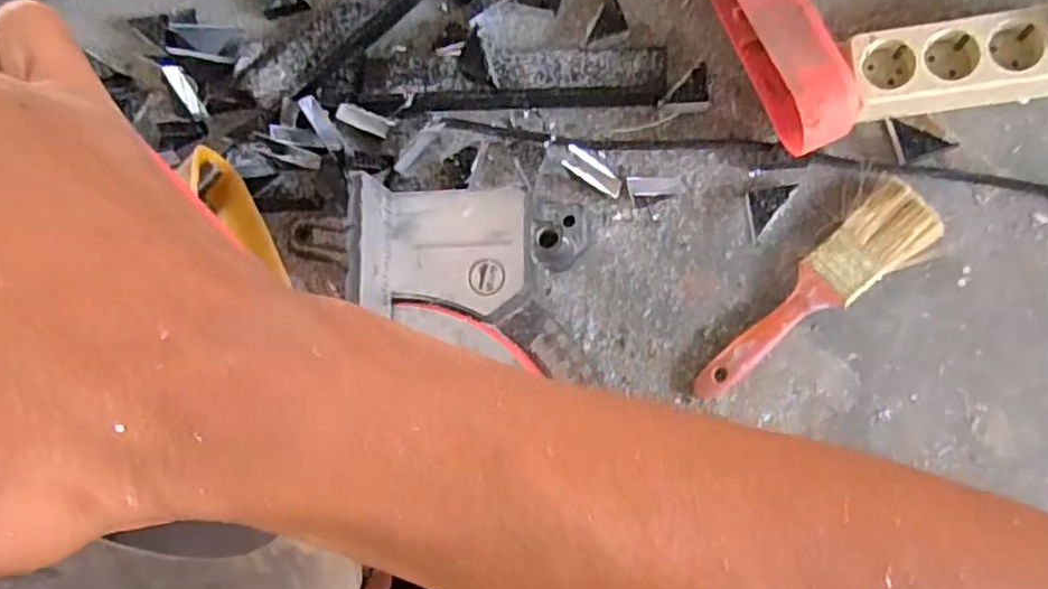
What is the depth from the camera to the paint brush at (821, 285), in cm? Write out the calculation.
Edges: (698, 399), (922, 198)
Actual size parallel to the image plane ≈ 23.2 cm
Size in pixels = sqrt((922 - 698)^2 + (399 - 198)^2) = 301 px
Focal length ≈ 730 px
Distance from the camera = focal length * actual size / size in pixels = 730 * 23.2 / 301 = 56.3 cm
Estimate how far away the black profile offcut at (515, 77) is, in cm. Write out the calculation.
Edges: (341, 98), (667, 90)
Actual size parallel to the image plane ≈ 27.5 cm
Size in pixels = sqrt((667 - 341)^2 + (98 - 90)^2) = 326 px
Distance from the camera = focal length * actual size / size in pixels = 730 * 27.5 / 326 = 61.6 cm
